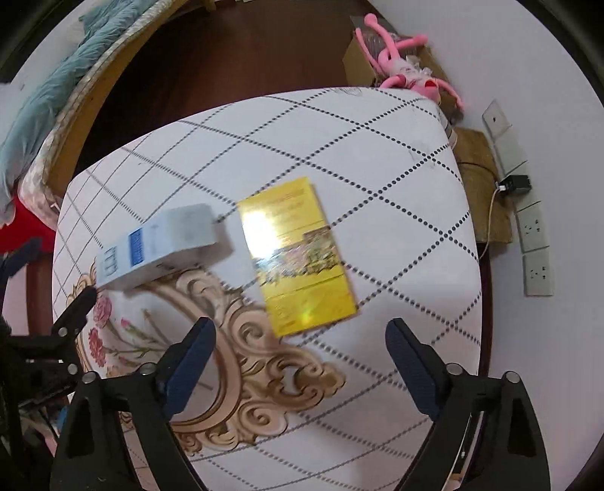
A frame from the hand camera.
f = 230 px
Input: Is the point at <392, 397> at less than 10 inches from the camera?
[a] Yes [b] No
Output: a
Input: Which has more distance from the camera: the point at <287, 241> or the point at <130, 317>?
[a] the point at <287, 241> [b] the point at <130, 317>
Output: b
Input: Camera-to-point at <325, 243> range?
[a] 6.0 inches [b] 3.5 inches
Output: a
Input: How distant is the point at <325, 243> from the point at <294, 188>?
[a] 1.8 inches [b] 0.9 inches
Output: a
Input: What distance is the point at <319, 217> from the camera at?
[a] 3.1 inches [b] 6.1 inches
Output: b
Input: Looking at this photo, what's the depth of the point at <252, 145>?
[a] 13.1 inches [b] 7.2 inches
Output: b
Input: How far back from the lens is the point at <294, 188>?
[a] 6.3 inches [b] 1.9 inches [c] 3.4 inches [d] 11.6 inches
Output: a
